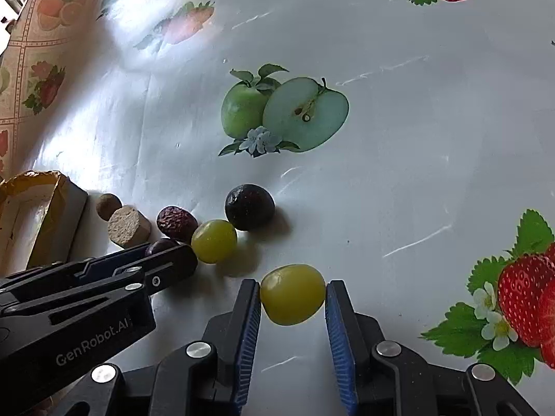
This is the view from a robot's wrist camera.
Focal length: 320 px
To tow the green grape located at column 214, row 239 over to the brown ball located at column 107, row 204, which way should the robot drag it, right or left?

left

Which way would a fan aimed from the brown ball at the green grape located at column 214, row 239 push the air, right or left as seen by the camera?

right

